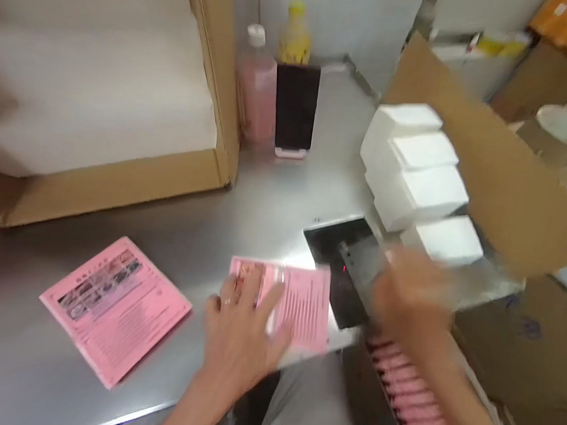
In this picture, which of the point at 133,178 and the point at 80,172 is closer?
the point at 80,172

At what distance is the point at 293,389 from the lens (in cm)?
49.7

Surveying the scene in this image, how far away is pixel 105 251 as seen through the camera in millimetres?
375

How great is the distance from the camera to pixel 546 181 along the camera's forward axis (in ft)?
1.053

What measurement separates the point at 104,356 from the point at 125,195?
12.38 inches

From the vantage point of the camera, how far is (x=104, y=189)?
1.585ft

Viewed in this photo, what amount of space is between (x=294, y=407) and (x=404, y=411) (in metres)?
0.205

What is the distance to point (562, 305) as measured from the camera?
41.8 centimetres

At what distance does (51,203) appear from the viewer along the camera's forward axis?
0.426 m

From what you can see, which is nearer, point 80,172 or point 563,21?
point 80,172

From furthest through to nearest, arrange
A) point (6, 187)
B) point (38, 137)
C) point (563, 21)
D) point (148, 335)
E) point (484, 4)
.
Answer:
1. point (484, 4)
2. point (563, 21)
3. point (6, 187)
4. point (38, 137)
5. point (148, 335)

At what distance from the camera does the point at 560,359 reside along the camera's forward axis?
44.6 cm

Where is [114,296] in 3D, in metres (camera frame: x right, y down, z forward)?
(-0.240, 0.119, 0.347)

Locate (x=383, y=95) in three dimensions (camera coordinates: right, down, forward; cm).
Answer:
(24.9, -29.4, 61.1)

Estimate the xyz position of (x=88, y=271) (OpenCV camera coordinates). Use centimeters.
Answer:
(-28.6, 8.7, 35.7)

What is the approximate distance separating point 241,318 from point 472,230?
0.394 meters

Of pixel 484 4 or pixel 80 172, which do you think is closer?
pixel 80 172

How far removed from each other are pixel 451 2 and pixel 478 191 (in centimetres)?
127.8

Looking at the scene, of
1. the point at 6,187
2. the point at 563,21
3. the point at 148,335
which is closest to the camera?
the point at 148,335

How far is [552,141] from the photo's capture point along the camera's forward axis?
1.298 ft

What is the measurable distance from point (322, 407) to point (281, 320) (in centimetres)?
24.8

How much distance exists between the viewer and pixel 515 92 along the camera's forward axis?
1210 millimetres

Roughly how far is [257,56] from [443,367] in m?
0.512
